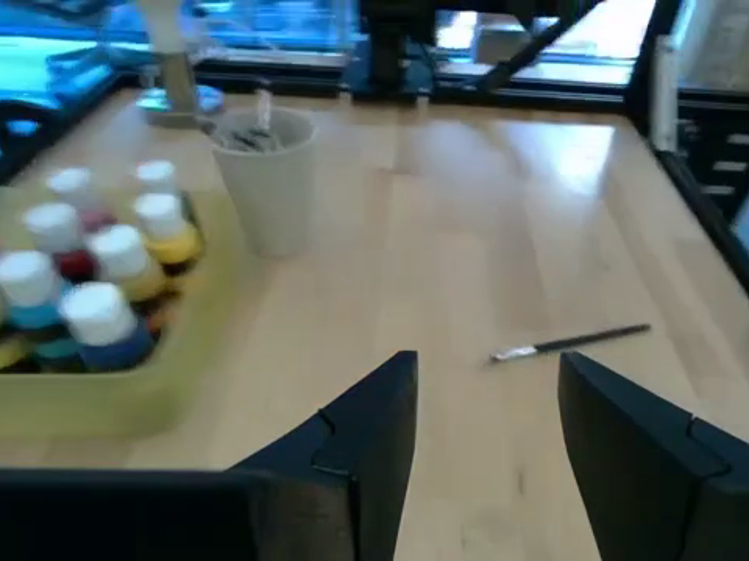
Could the fingertips reach the yellow tray at pixel (131, 402) only by traveling more than 10 cm in a straight line? Answer yes or no.
yes
What direction should the gripper shift laterally to get closer to the white cap at pixel (97, 314)?
left
Is the yellow tray at pixel (131, 402) located up or down from the white cap at pixel (97, 314), as seen in the picture?
down
